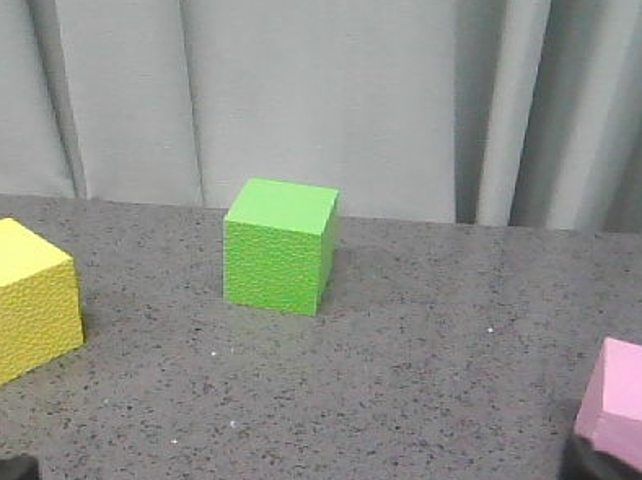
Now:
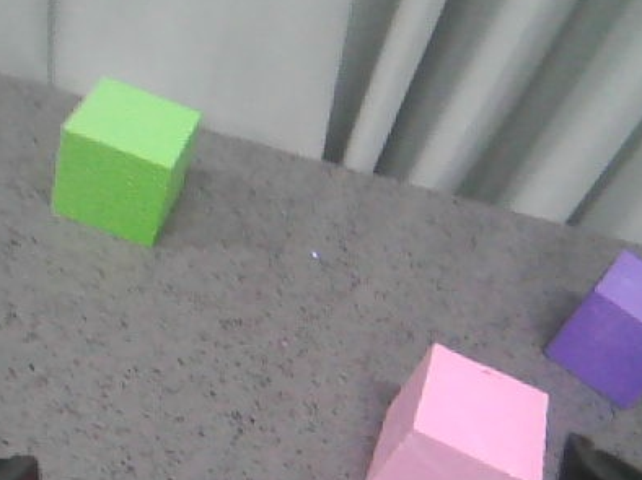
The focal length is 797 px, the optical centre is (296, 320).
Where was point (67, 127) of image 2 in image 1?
[227, 218]
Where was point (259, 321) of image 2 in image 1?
[428, 362]
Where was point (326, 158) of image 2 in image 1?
[460, 221]
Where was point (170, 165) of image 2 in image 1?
[320, 232]
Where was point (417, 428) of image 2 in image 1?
[608, 410]
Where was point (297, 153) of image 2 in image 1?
[431, 221]
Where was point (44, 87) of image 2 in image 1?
[200, 208]
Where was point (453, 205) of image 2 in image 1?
[596, 240]
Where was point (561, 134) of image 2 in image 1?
out of view
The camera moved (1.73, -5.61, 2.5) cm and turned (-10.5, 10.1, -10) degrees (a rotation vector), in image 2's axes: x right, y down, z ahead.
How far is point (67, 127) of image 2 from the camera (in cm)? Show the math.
Match in image 1: (227, 218)
Lens distortion: small
With the camera's turn undone = (227, 218) rotated by (10.5, -10.1, 10) degrees = (110, 35)
Parallax in y = 35 - 127 = -92 px
Pixels from centre = 35 - 320 = -285 px
Depth = (focal length * move down - pixels from centre * move ahead) / parallax = (797 * (-5.61) - (-285) * 2.5) / (-92) = (-4471.17 - (-712.5)) / (-92) = -3758.67 / (-92) = 40.9 cm
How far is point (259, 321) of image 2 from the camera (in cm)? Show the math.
Match in image 1: (428, 362)
Lens distortion: small
With the camera's turn undone = (428, 362) rotated by (10.5, -10.1, 10) degrees = (290, 226)
Parallax in y = 226 - 321 = -95 px
Pixels from centre = 226 - 320 = -94 px
Depth = (focal length * move down - pixels from centre * move ahead) / parallax = (797 * (-5.61) - (-94) * 2.5) / (-95) = (-4471.17 - (-235)) / (-95) = -4236.17 / (-95) = 44.6 cm
